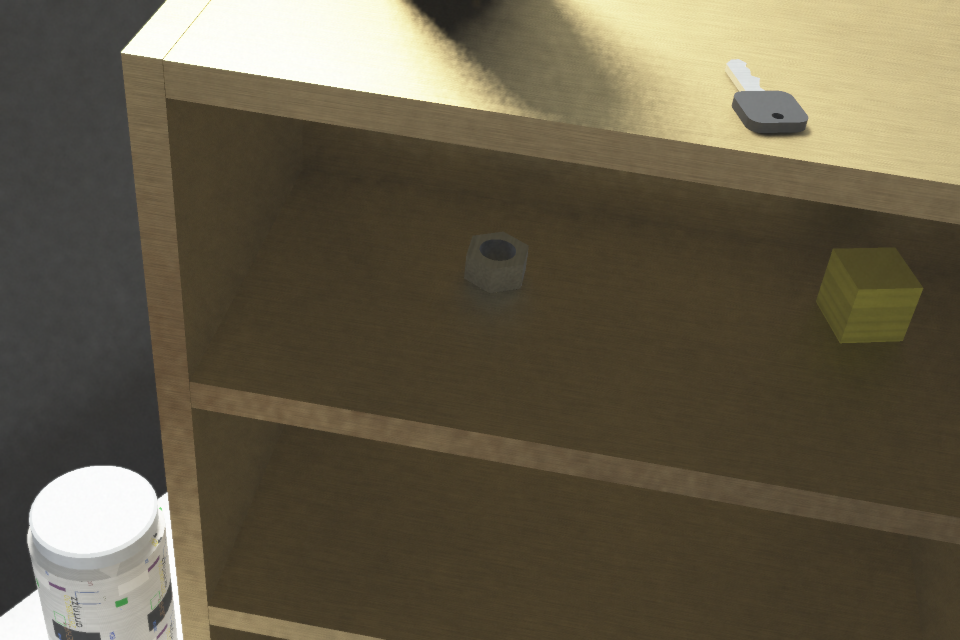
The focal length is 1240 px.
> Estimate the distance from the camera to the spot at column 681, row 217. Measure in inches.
23.4 inches
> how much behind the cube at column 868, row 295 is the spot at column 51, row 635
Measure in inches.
11.9 inches
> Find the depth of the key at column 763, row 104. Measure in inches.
15.8 inches
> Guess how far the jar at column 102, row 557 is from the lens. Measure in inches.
30.2 inches
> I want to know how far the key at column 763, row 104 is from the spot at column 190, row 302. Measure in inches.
8.7 inches
